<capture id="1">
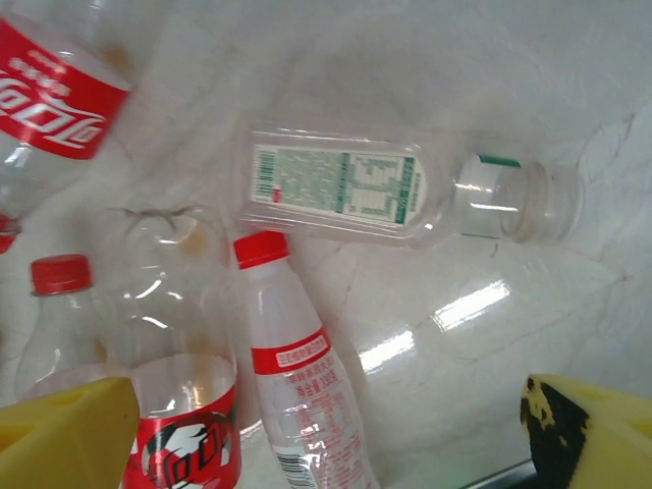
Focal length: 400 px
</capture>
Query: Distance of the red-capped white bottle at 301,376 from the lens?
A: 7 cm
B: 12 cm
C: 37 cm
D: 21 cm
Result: D
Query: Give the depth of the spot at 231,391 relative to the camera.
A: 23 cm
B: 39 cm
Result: A
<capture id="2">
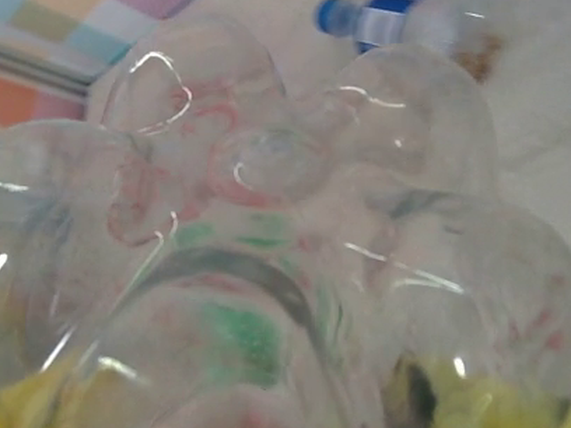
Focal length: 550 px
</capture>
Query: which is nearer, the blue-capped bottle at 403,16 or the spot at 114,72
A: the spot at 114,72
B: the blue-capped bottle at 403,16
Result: B
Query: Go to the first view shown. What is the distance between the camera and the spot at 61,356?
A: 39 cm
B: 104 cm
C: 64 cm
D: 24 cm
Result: D
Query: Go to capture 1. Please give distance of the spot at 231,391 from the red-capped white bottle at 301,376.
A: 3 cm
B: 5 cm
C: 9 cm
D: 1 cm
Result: B
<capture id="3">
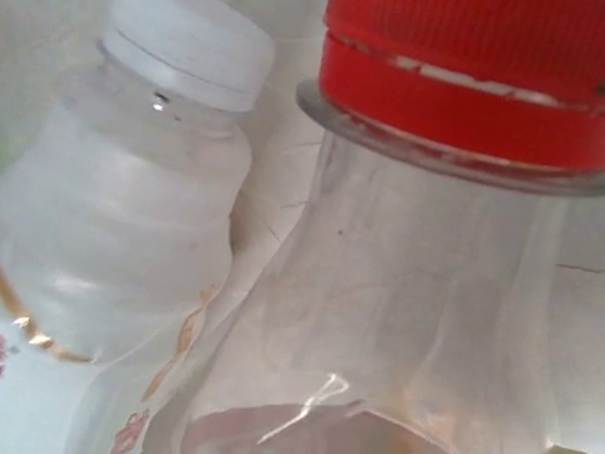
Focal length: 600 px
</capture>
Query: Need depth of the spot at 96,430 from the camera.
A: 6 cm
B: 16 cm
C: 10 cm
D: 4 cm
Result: B
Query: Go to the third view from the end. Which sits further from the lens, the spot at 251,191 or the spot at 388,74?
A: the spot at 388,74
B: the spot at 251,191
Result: A
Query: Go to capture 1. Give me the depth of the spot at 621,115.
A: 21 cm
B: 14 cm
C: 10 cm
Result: A
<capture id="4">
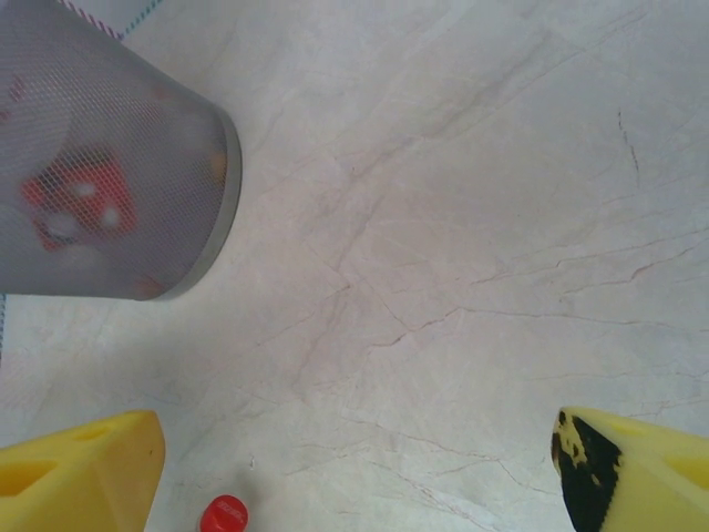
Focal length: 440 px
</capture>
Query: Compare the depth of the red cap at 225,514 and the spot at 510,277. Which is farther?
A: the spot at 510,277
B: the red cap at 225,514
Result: B
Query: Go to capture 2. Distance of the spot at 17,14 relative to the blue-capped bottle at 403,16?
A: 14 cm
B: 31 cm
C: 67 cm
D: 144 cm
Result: C
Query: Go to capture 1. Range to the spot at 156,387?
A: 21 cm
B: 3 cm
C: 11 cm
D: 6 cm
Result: A
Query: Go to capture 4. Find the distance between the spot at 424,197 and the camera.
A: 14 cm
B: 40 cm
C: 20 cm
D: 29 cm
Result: D
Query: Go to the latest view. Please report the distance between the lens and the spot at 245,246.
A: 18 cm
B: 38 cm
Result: B
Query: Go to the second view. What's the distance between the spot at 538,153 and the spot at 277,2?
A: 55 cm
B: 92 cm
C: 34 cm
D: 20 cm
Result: C
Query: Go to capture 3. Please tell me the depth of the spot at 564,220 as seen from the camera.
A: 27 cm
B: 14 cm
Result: B
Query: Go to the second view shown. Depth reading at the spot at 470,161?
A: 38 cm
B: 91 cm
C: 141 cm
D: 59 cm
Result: A
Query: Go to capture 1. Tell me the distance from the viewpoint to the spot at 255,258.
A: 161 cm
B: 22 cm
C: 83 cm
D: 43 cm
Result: B
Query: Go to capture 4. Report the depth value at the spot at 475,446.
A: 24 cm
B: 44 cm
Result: A
